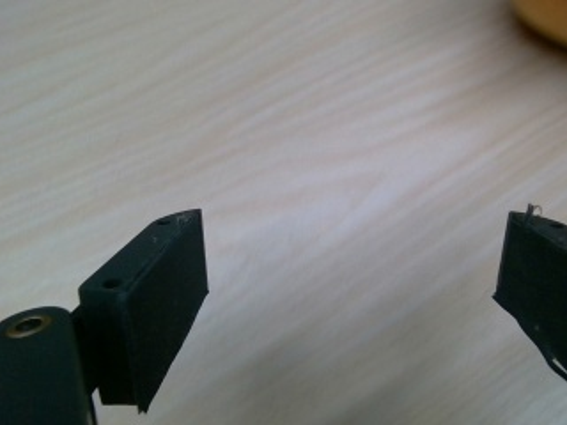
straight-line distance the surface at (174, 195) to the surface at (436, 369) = 11.5 centimetres
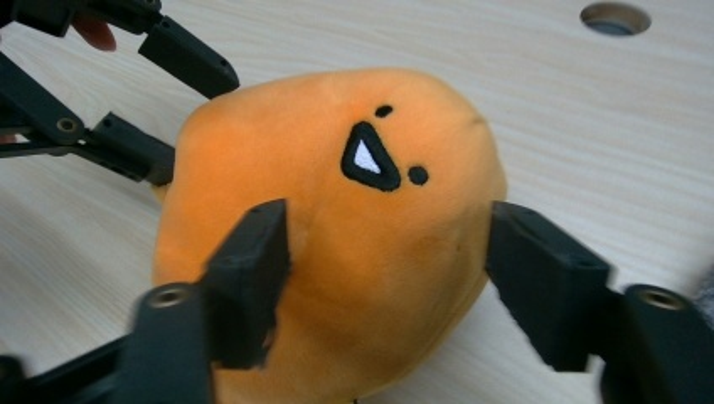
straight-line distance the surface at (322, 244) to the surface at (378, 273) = 2.2 centimetres
